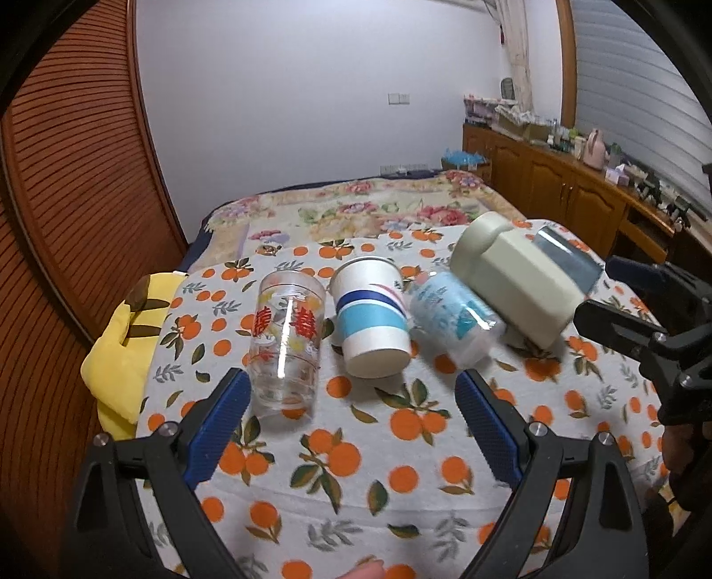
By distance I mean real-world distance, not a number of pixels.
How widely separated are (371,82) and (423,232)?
6.161 ft

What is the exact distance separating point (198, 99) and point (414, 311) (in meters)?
2.116

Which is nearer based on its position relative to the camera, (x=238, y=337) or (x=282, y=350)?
(x=282, y=350)

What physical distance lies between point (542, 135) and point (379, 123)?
1.218 metres

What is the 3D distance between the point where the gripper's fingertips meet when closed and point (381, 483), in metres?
0.101

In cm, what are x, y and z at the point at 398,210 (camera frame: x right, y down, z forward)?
(18.0, -34.5, 106.3)

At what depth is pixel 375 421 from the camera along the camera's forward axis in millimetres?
196

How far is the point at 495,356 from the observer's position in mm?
229

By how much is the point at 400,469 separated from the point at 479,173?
2040 mm

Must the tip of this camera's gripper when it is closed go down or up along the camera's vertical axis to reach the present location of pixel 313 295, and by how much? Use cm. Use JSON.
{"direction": "up", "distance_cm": 3.5}

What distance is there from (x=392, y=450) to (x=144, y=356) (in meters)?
0.429

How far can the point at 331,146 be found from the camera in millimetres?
1847

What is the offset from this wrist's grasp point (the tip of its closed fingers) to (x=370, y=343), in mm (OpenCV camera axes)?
(11, -2, 61)

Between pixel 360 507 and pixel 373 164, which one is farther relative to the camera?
pixel 373 164

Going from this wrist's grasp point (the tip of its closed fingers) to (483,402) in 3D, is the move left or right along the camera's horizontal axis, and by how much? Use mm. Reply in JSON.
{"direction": "right", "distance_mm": 47}

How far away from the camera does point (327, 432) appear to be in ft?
0.623

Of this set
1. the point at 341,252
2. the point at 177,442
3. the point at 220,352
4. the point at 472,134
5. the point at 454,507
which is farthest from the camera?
the point at 472,134

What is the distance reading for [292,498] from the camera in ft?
0.492

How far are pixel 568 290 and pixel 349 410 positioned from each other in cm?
21.7

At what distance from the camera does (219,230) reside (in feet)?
3.291

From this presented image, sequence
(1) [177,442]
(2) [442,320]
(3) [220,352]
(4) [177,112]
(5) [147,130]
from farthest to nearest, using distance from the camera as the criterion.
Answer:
(4) [177,112] → (5) [147,130] → (3) [220,352] → (2) [442,320] → (1) [177,442]

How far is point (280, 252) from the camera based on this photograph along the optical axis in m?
0.372

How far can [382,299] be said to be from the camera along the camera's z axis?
0.211 metres

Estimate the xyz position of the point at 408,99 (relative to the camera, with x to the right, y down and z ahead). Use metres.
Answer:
(0.418, -1.521, 1.696)

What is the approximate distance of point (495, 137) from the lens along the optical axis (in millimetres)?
1566

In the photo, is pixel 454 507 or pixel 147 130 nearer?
pixel 454 507

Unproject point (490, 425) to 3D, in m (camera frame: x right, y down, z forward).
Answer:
(0.047, 0.044, 0.078)
